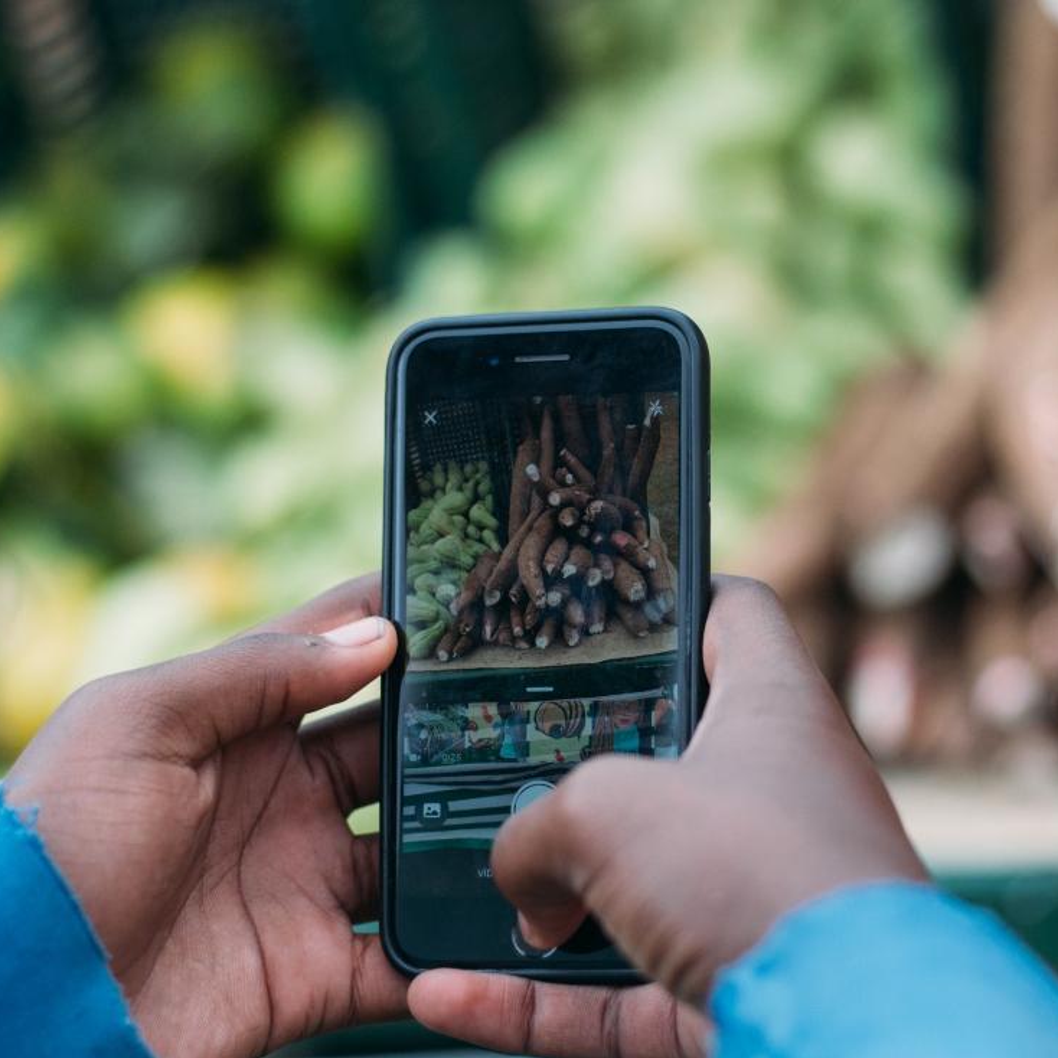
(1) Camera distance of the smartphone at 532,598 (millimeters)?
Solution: 658
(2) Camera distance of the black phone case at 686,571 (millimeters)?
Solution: 645
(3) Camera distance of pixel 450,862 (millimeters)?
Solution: 659
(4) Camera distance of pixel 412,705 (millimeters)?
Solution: 666
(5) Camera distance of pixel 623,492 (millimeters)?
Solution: 654
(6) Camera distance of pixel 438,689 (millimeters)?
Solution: 666
